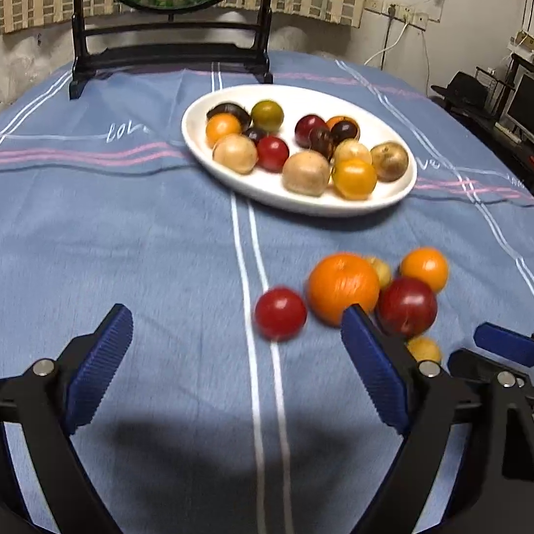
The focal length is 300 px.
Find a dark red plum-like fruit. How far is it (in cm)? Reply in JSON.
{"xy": [406, 306], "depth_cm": 15.7}
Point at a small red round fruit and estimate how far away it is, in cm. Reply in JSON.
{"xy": [280, 314], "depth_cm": 15.8}
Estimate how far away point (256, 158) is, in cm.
27.1
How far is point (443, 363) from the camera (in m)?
0.155
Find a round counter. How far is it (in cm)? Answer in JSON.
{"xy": [88, 233], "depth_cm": 21.5}
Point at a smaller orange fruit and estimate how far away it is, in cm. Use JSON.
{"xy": [424, 267], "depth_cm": 18.3}
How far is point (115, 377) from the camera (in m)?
0.143
